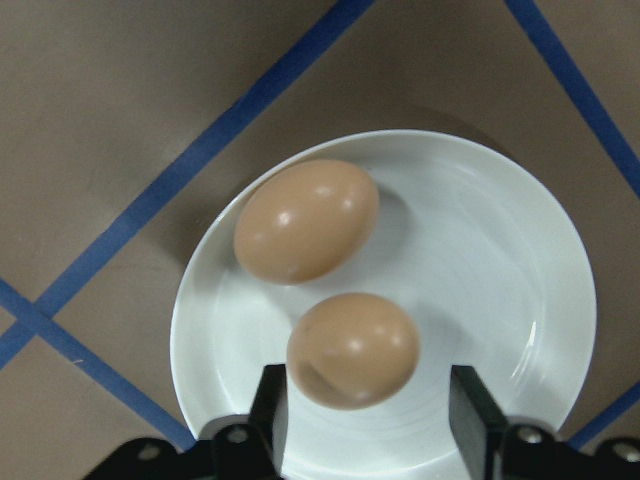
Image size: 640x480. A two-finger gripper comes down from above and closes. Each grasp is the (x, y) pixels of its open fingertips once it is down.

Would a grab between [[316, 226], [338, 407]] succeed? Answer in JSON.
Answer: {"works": false, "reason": "blocked"}

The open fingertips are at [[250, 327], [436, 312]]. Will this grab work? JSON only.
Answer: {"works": true}

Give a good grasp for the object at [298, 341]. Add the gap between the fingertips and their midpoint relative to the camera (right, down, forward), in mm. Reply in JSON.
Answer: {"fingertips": [[261, 358], [428, 301]], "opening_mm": 75, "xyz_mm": [9, 38, 197]}

